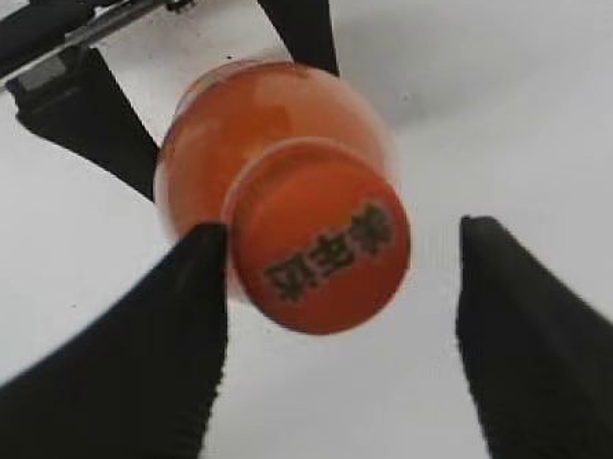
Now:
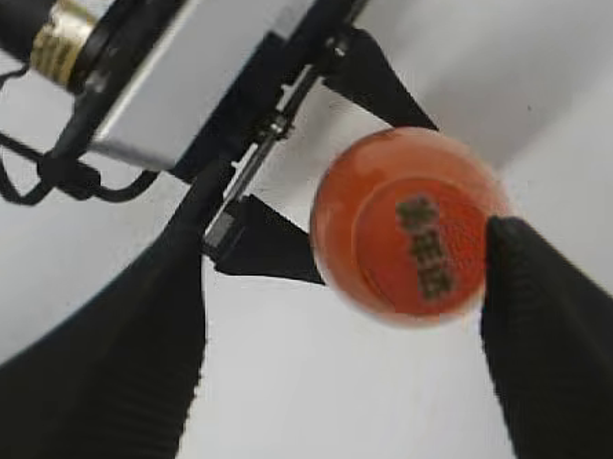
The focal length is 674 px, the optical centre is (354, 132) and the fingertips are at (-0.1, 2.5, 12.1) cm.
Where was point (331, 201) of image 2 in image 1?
[209, 120]
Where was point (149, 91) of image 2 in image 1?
out of view
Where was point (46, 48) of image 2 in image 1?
out of view
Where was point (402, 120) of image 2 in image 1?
[309, 57]
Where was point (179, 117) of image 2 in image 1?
out of view
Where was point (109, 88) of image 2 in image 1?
out of view
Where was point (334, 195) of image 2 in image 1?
[215, 113]
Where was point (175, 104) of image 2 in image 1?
out of view
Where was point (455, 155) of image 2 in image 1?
[372, 131]
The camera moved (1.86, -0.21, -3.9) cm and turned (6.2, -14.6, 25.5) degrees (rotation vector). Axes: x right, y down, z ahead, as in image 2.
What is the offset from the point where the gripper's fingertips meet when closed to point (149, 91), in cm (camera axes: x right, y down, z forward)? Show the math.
In image 1: out of view, so can't triangulate
Estimated depth ≈ 17.7 cm
Right of the camera = (x - centre x) * depth / focal length = (149 - 354) * 17.7 / 674 = -5.4 cm
Down from the camera = (y - centre y) * depth / focal length = (91 - 132) * 17.7 / 674 = -1.1 cm
From the fingertips = (right, down, depth) - fingertips = (-5.4, -1.1, 17.7) - (-0.1, 2.5, 12.1) = (-5.3, -3.6, 5.6) cm
If I closed now, would that point be between the fingertips? no
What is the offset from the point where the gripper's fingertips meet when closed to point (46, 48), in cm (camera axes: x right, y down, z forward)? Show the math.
In image 1: out of view, so can't triangulate
Estimated depth ≈ 23.6 cm
Right of the camera = (x - centre x) * depth / focal length = (46 - 354) * 23.6 / 674 = -10.8 cm
Down from the camera = (y - centre y) * depth / focal length = (48 - 132) * 23.6 / 674 = -2.9 cm
From the fingertips = (right, down, depth) - fingertips = (-10.8, -2.9, 23.6) - (-0.1, 2.5, 12.1) = (-10.7, -5.4, 11.5) cm
If I closed now, would that point be between the fingertips? no
